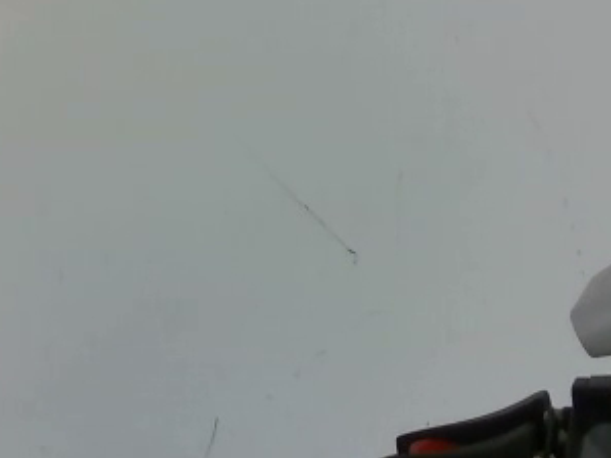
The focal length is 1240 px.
Query: What's the depth to the point at (45, 254) (centimeters)? Roughly is fine. Leave out the unit.
Result: 69
Query: Distance from the point at (205, 407) to the point at (350, 3) (centimeters)? Roughly is fine. Leave out the unit.
Result: 27
Query: The point at (231, 367) is how far from the point at (52, 123) (centimeters)? Roughly is fine. Leave out the unit.
Result: 20
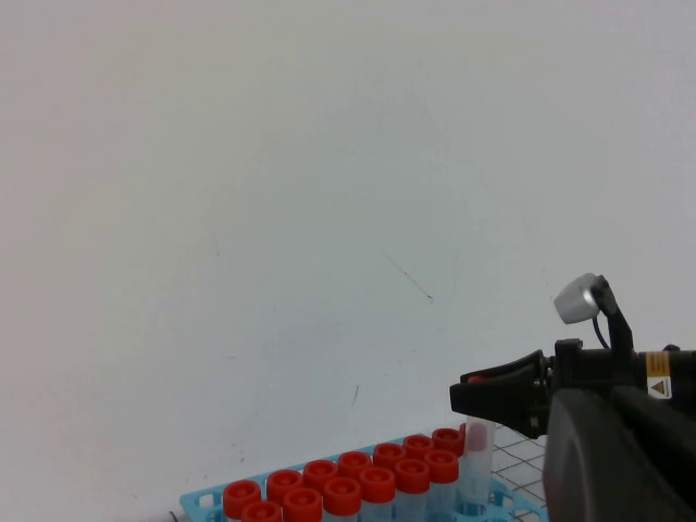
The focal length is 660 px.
Query: What's the depth to the point at (632, 214) (centimeters)? Roughly is fine. Leave out the unit.
Result: 96
Query: Distance from the point at (101, 208) to the point at (146, 58) (centimeters)? Roughly is fine. Leave out the unit.
Result: 14
Query: The point at (442, 99) is how far from the point at (232, 102) (centimeters)? Roughly is fine. Leave out the unit.
Result: 25
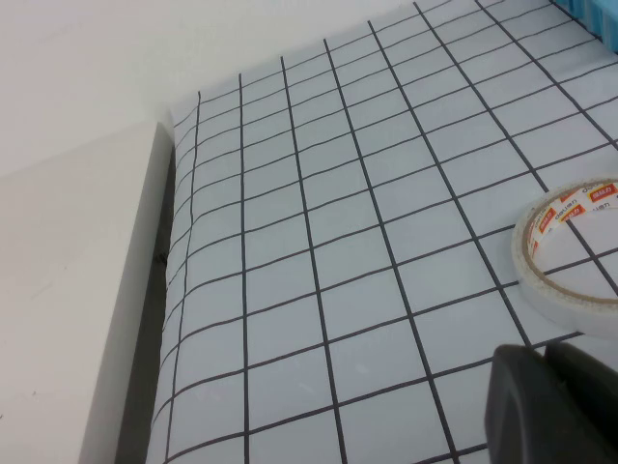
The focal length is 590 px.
Query: What's the depth to the point at (487, 50) (centimeters)? Roughly is fine. Leave out the unit.
Result: 49
Query: Distance from the point at (117, 344) to the point at (298, 47) (centimeters)? Roughly is fine. Leave out the unit.
Result: 38
Query: The point at (90, 173) is how far from the point at (95, 333) (centimeters)? Roughly is fine. Leave out the unit.
Result: 25
